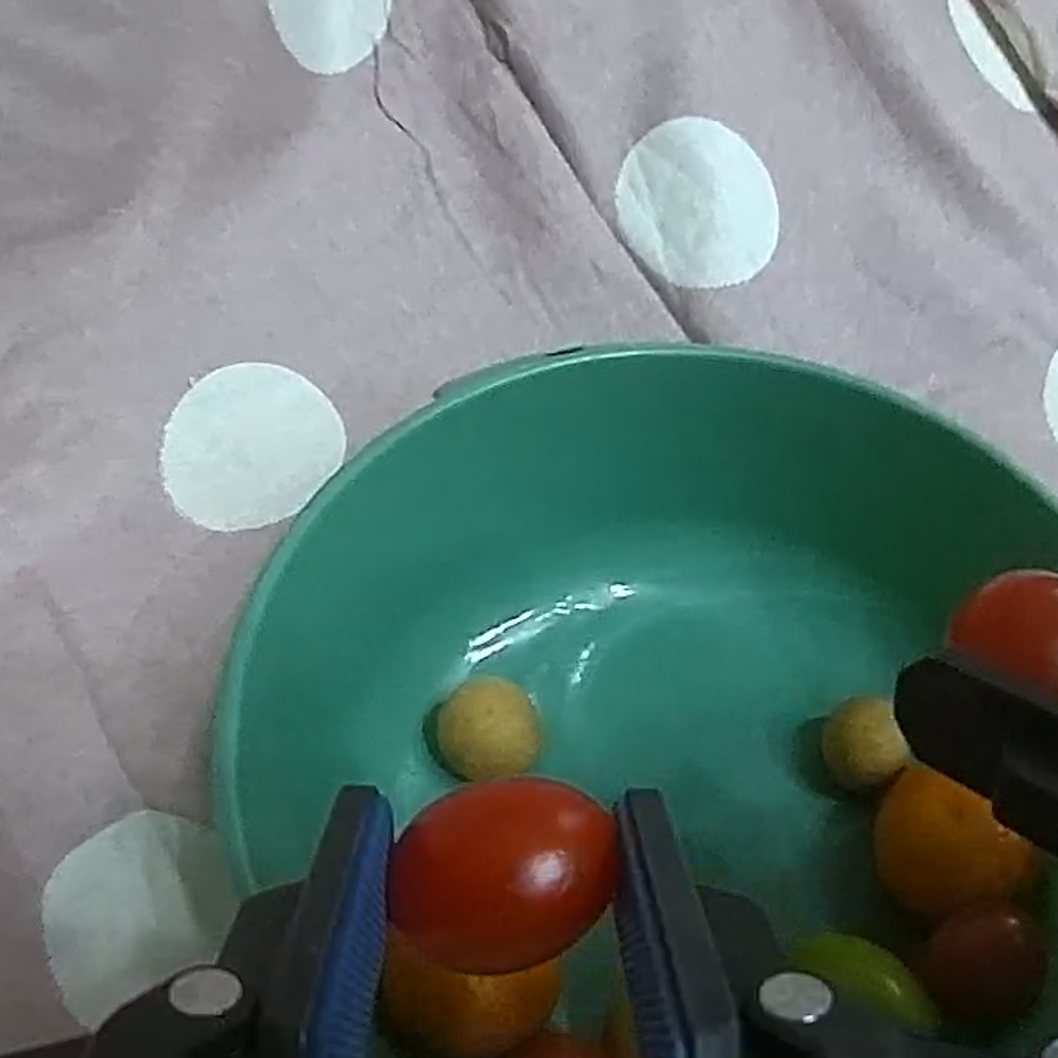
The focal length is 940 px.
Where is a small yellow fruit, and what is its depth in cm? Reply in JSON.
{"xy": [488, 731], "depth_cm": 23.4}
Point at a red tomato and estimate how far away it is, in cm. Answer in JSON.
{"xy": [505, 869], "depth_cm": 10.8}
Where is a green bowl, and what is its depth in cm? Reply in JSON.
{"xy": [691, 545], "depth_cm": 27.3}
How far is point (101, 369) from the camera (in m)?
0.307
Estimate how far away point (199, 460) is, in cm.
32.0
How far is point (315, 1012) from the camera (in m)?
0.076
